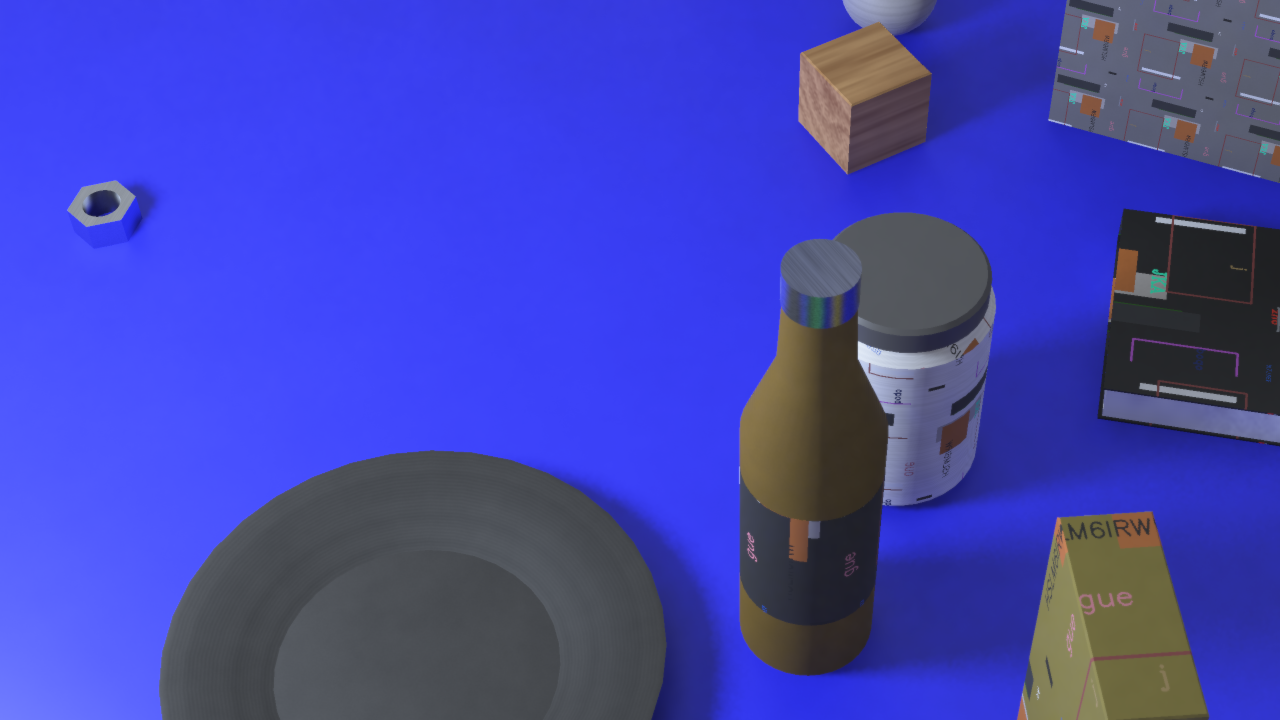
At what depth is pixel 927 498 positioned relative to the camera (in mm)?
952

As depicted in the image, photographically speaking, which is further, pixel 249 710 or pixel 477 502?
pixel 477 502

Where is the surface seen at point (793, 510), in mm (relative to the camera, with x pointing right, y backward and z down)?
(62, -810, 60)

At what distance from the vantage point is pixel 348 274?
1073mm

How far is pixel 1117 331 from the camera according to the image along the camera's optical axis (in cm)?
99.6

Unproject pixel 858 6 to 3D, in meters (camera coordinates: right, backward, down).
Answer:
(0.125, -1.156, -0.202)

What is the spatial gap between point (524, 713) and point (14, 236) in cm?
42.4

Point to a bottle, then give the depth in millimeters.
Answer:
[812, 475], 793 millimeters

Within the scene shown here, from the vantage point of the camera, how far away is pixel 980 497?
0.961m

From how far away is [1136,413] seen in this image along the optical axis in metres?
0.983

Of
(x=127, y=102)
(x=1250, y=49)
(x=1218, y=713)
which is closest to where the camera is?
(x=1218, y=713)

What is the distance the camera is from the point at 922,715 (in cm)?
88.4

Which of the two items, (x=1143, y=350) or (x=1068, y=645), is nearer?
(x=1068, y=645)

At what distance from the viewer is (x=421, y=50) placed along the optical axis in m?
1.192

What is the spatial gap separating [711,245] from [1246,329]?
10.91 inches

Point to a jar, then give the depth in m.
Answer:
(924, 345), 0.872 m

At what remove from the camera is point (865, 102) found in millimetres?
1074

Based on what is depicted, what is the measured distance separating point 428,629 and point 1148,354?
0.372 metres

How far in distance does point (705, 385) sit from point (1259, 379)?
26.9 cm
